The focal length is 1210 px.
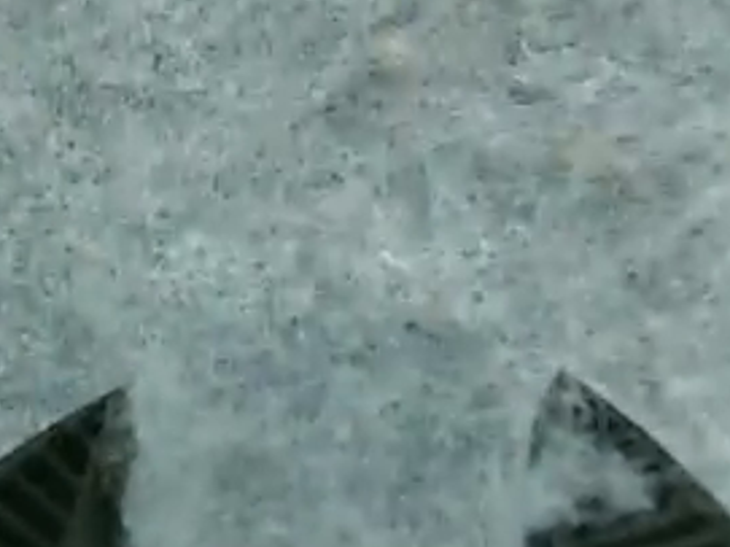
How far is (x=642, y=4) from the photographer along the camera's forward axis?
135 mm

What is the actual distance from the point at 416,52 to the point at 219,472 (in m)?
0.050

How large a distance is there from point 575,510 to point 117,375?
0.050 m

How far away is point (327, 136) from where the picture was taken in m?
0.132

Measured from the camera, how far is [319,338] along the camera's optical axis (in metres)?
0.132

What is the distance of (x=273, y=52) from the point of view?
132 mm

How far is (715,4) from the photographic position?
13.5 cm

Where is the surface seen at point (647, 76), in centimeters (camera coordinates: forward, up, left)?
(13.4, 2.1, -3.0)

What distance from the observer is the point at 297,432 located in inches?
5.18

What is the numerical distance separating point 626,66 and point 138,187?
0.177 ft

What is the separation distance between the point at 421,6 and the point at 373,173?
0.74 inches

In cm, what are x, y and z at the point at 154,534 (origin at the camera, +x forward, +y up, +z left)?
(13.0, -2.8, 2.3)

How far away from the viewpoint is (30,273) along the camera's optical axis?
13.0 cm

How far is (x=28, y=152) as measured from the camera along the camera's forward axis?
13.0 centimetres

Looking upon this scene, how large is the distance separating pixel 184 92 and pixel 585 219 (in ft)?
0.148

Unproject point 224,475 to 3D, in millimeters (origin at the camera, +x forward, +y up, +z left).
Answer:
(131, -22, 15)

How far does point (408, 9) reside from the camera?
0.133 metres
